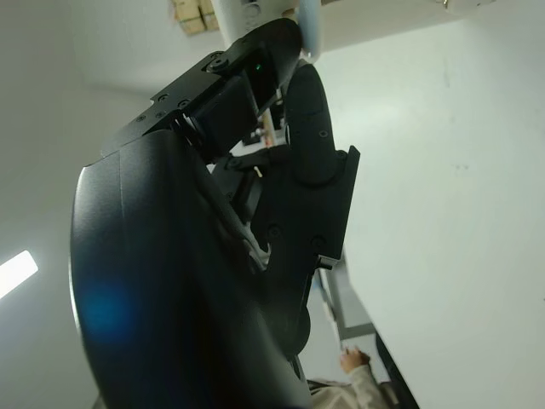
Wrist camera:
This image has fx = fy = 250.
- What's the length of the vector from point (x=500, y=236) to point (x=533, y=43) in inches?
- Close to 5.2 inches.
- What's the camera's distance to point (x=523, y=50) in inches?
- Roughly 5.1 inches from the viewpoint.
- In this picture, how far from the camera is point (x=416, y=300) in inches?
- That's 14.7 inches.
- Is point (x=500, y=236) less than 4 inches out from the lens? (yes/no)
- no
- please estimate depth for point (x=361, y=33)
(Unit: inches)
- Roughly 5.2 inches from the viewpoint.
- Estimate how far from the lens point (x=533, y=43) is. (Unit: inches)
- Close to 4.9 inches.
